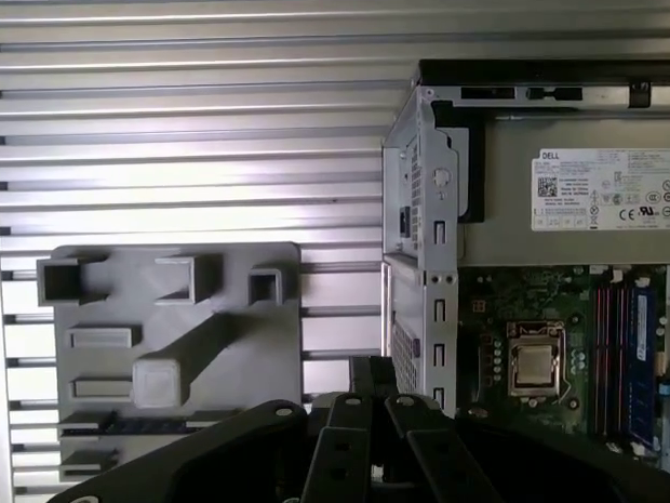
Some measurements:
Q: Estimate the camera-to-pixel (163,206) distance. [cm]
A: The camera sees pixel (163,206) at a depth of 37.7 cm.
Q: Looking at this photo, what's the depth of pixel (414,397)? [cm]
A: From the lens, pixel (414,397) is about 12.4 cm away.
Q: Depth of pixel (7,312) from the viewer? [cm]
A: Pixel (7,312) sits 38.2 cm from the camera.
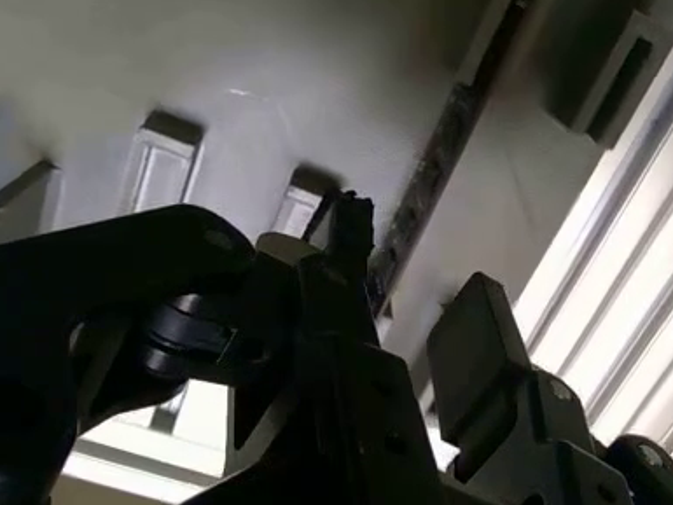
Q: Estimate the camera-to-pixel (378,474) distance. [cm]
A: The camera sees pixel (378,474) at a depth of 7.2 cm.
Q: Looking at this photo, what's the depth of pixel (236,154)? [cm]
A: From the lens, pixel (236,154) is about 22.1 cm away.
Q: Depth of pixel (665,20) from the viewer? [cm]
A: Pixel (665,20) sits 20.3 cm from the camera.
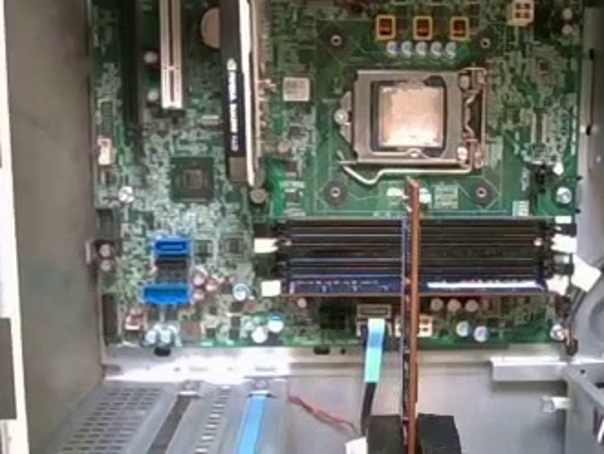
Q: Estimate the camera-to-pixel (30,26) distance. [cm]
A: The camera sees pixel (30,26) at a depth of 29.8 cm.
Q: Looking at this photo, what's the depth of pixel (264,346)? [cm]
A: From the lens, pixel (264,346) is about 37.9 cm away.
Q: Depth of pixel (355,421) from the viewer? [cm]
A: Pixel (355,421) sits 39.5 cm from the camera.
